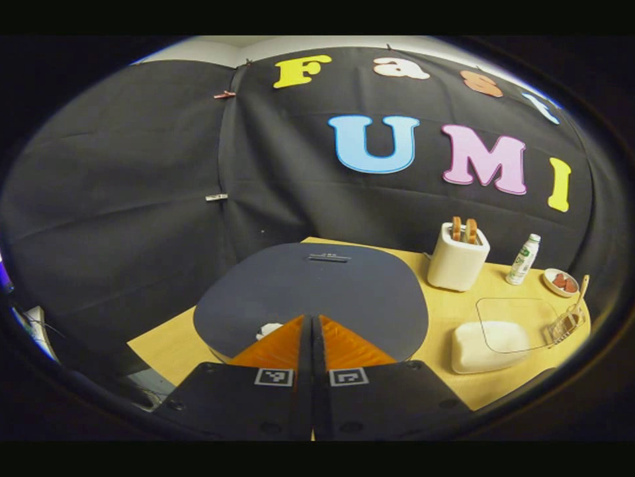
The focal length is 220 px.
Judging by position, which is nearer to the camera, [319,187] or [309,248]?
[309,248]

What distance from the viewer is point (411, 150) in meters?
0.631

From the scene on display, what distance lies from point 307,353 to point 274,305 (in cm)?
9.7

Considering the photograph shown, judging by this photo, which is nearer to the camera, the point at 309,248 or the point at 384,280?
the point at 384,280

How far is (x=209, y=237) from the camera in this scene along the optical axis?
3.108 ft

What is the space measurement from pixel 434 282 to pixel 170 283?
104.4cm

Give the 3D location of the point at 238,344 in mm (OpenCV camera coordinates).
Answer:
(-59, 91, 133)

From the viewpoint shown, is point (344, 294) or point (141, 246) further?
point (141, 246)

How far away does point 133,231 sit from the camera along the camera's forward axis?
0.593 metres

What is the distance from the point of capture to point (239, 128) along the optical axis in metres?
0.795

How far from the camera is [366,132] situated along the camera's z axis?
0.663 metres

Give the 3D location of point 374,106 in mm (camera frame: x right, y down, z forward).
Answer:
(210, -542, 609)

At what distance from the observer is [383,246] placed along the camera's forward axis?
82.5 centimetres

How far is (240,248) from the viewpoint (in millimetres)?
1086

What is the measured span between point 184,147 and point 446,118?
1035 millimetres

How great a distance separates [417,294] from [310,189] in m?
0.718

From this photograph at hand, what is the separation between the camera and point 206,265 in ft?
3.167

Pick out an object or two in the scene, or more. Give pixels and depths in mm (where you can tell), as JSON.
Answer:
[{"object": "chopstick holder", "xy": [567, 324]}, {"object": "rice cooker", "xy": [317, 285], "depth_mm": 209}, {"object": "wooden spoon", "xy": [585, 286]}, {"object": "small white button", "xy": [269, 329]}, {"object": "rice box", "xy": [493, 339]}]
